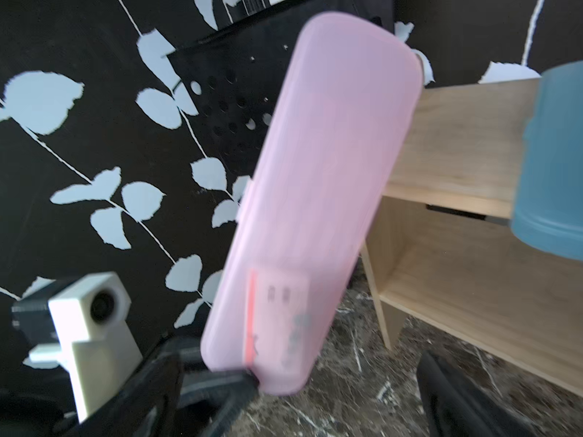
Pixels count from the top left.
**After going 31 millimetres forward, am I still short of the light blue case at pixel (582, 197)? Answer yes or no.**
Yes

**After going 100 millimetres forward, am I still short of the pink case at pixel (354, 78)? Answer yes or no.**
No

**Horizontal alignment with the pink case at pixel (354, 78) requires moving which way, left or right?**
I'm going with right.

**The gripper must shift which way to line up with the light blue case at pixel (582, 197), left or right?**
Looks like right.

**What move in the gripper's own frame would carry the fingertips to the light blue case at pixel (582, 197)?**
Move 162 millimetres right, 39 millimetres up and 70 millimetres forward.

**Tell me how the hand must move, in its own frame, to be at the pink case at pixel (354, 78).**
Measured from the fingertips in the gripper's frame, the pink case at pixel (354, 78) lies 26 millimetres right, 94 millimetres up and 68 millimetres forward.

